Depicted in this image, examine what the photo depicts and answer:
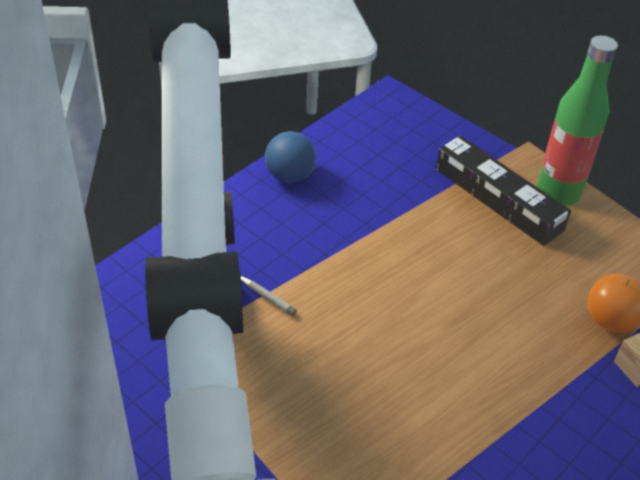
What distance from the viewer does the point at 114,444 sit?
2.559 ft

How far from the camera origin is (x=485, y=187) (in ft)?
3.914

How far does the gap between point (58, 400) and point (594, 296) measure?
0.668 m

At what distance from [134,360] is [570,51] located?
210.1 cm

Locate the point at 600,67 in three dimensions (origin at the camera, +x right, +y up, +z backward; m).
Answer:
(0.324, 0.199, -1.076)

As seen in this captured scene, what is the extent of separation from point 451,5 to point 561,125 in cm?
187.2

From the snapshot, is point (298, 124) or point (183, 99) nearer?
point (183, 99)

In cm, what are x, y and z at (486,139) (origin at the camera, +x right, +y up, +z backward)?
(23.3, 14.1, -130.3)

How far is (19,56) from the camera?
1.590 feet

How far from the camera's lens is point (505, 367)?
1032mm

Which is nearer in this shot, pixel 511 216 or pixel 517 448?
pixel 517 448

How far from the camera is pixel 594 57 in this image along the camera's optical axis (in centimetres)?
107.1

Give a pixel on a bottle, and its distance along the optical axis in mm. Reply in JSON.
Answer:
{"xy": [578, 127], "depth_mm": 1124}

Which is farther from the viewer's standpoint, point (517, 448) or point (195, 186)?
point (517, 448)

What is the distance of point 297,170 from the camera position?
1185 millimetres

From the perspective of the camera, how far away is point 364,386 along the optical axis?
100.7cm

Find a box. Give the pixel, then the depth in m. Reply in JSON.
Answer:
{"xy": [503, 190], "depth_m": 1.175}

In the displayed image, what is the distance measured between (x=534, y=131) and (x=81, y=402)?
80.07 inches

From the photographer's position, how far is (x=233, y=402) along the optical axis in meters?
0.585
